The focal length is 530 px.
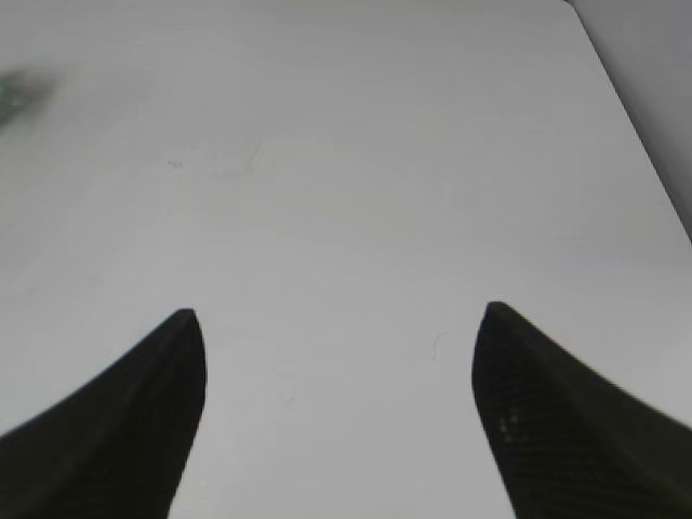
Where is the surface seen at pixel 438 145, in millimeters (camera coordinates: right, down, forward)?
(78, -82, 460)

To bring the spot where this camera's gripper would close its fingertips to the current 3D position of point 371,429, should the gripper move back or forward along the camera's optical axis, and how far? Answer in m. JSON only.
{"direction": "forward", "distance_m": 0.195}

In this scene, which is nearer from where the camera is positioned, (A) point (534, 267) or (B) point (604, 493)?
(B) point (604, 493)

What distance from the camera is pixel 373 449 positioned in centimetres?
30.9

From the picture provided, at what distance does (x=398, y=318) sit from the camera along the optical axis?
1.181 ft

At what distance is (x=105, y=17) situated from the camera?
1.840 ft

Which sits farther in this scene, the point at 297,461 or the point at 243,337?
the point at 243,337

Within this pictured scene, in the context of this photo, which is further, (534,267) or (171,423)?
(534,267)

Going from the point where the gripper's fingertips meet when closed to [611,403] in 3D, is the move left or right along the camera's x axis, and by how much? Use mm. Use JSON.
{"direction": "right", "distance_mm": 41}

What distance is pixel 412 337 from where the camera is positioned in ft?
1.154

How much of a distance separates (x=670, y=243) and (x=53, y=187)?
477 millimetres

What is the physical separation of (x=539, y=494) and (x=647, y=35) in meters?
0.529

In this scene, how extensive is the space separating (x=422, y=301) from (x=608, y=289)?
5.23 inches

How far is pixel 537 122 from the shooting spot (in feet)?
1.573

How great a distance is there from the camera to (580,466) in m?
0.078

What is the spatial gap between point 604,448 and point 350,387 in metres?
0.269

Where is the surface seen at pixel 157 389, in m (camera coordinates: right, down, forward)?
(-0.032, 0.025, 0.090)

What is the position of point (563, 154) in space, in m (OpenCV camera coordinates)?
(0.184, -0.073, 0.457)

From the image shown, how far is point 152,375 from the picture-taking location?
8.8 cm

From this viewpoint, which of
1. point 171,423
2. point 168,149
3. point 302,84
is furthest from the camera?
point 302,84

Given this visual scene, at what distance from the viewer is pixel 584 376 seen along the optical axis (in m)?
0.090

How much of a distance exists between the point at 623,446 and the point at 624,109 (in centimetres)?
49.5

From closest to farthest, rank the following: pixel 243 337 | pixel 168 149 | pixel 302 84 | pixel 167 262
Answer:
pixel 243 337
pixel 167 262
pixel 168 149
pixel 302 84

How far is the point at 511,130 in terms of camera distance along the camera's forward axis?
473 millimetres

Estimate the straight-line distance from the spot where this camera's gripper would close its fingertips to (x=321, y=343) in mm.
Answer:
231

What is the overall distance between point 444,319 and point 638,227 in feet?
0.580

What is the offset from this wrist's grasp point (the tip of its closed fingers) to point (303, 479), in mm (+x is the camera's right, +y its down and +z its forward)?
(-24, 109, 178)
